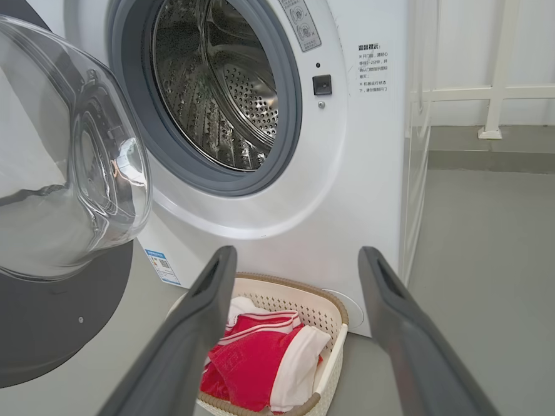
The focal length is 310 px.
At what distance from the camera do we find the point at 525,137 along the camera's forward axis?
1081 millimetres

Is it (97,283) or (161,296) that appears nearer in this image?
(97,283)

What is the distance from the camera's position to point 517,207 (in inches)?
34.35

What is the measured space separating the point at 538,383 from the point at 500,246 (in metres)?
0.377

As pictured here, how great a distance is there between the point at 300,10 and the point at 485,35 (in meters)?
1.037

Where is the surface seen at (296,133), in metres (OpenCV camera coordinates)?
(0.026, -0.102, 0.434)

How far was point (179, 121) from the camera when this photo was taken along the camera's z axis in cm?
65.3

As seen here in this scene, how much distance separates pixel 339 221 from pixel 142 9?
426 millimetres

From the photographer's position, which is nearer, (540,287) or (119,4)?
(119,4)

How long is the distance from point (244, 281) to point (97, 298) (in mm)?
272

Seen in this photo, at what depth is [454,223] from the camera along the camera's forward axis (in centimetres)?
85.5

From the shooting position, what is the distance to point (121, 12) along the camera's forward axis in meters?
0.459

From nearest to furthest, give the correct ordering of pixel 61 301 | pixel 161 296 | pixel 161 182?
pixel 61 301
pixel 161 182
pixel 161 296

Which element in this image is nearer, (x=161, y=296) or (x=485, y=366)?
(x=485, y=366)

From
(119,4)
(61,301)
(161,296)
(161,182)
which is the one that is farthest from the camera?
(161,296)

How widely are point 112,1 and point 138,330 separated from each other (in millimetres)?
660

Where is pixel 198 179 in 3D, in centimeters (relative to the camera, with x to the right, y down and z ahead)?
(-14.4, -5.1, 57.4)

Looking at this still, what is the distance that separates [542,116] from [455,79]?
0.358 metres

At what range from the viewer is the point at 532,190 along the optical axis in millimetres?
936

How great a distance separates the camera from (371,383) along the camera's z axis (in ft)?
1.678

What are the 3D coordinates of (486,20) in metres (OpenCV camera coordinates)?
(0.693, -0.625, 1.020)

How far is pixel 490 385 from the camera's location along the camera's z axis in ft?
1.528

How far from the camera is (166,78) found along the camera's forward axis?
2.064 ft
